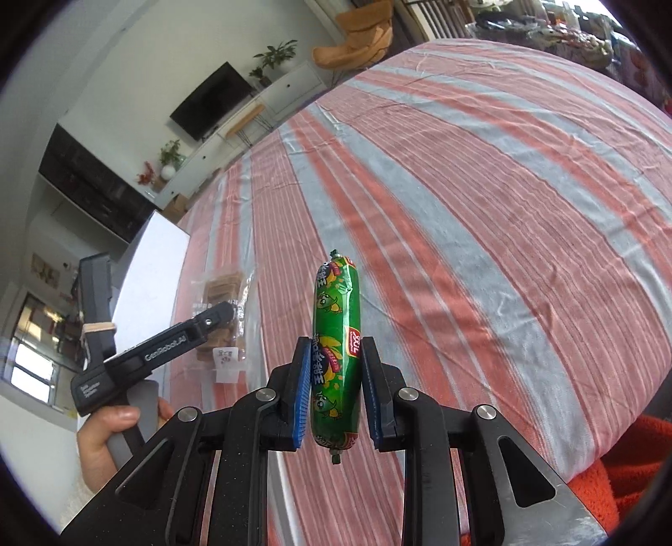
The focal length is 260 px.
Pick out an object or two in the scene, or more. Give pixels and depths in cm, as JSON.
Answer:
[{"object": "biscuit bag", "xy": [222, 288], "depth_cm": 29.6}, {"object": "green sausage stick", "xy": [337, 344], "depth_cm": 10.6}]

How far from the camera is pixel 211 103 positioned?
210.3 cm

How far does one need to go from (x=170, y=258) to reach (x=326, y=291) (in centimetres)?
42.3

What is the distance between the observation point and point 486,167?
0.181 m

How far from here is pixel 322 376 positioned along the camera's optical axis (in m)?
0.101

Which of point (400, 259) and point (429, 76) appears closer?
point (400, 259)

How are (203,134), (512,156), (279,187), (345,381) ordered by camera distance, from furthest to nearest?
(203,134)
(279,187)
(512,156)
(345,381)

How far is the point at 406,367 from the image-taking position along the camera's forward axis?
0.485 feet

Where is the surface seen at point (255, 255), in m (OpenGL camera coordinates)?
(-0.092, 0.027, -0.300)

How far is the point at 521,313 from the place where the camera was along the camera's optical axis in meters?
0.122

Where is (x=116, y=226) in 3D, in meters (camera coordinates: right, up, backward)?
(-2.924, 0.699, -2.550)

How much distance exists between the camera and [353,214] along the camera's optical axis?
241 mm

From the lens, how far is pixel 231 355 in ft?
0.734

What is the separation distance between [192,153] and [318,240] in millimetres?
2949

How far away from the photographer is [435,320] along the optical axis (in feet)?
0.500

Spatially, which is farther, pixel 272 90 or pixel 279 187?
pixel 272 90

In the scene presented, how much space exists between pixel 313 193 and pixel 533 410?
0.296 m

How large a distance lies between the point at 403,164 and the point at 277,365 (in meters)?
0.223
